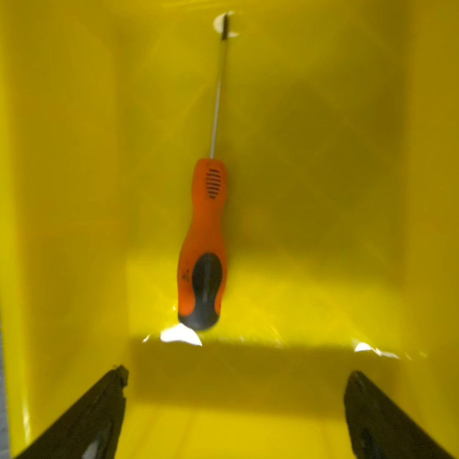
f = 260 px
(1) wrist view, fingers at the screwdriver at (205, 240), up or down?
Solution: up
(2) Would the screwdriver at (205, 240) remain out ahead of the end effector after it moves 11 centimeters forward?
Solution: No
(3) how far left or right do the fingers have to go to be in line with the screwdriver at (205, 240)
Measure in centimeters. Number only. Count right as positive.
Solution: -1.5
